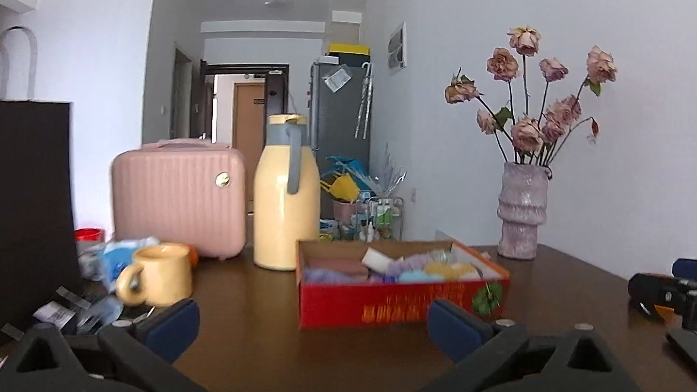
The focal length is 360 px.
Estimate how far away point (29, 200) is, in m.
0.406
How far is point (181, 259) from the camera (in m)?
0.549
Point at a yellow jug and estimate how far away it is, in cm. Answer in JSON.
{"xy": [286, 194], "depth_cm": 70.4}
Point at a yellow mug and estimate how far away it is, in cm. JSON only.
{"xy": [162, 274], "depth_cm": 52.4}
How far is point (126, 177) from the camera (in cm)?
69.6
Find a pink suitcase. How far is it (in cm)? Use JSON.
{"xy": [179, 196], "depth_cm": 72.4}
